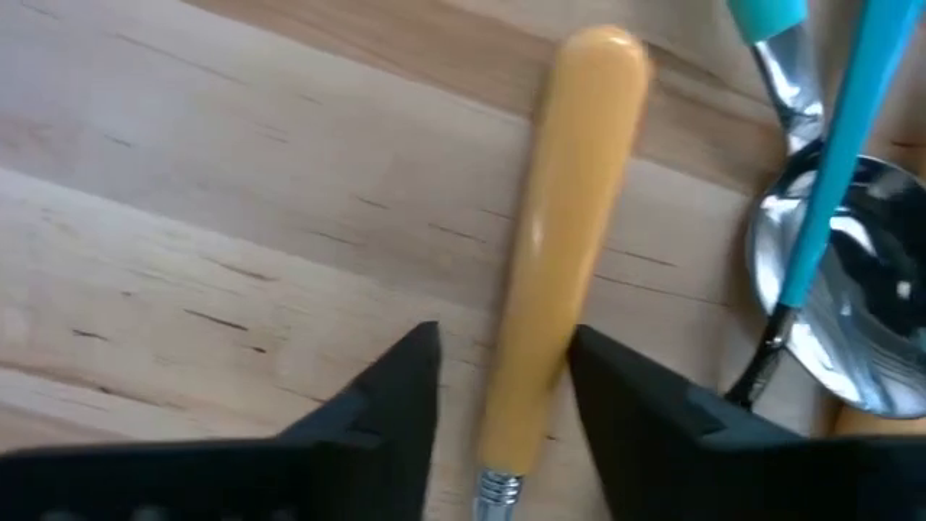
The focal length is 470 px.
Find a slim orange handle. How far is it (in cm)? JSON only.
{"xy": [596, 94], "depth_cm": 9.0}
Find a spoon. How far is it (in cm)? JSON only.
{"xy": [857, 340], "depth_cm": 10.4}
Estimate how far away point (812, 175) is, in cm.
9.8
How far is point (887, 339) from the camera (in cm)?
10.4
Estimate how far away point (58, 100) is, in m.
0.094
